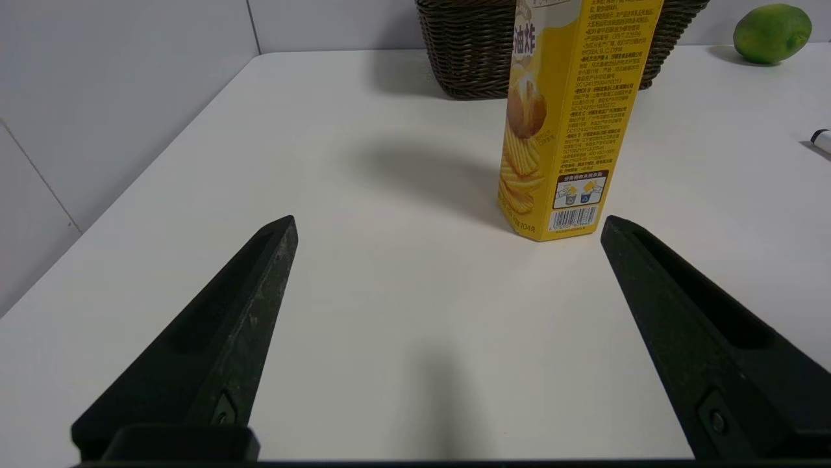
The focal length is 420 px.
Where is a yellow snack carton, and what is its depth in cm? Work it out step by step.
Pixel: (571, 117)
Edges: (507, 111), (628, 123)
Apparent span = sqrt((628 - 507)^2 + (123 - 111)^2) = 122 px
True span: about 6.7 cm
Depth = focal length * true span / apparent span = 420 * 6.7 / 122 = 23.1 cm
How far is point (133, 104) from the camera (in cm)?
35.7
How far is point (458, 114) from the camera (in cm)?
42.8
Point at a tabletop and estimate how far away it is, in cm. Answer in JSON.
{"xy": [390, 292], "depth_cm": 24.9}
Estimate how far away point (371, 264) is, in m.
0.268
